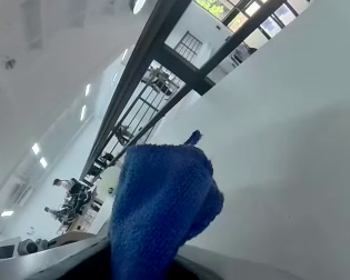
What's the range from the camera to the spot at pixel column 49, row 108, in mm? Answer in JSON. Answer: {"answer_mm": 3040}
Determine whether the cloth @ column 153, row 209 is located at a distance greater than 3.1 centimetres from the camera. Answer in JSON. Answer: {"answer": true}
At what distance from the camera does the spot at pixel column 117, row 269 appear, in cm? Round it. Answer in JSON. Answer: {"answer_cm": 6}
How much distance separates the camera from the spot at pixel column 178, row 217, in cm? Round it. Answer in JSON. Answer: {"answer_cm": 8}
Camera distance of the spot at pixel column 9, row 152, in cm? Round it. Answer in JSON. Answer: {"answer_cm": 236}
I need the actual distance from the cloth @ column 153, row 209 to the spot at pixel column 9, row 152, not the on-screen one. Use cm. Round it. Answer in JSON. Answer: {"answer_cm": 402}
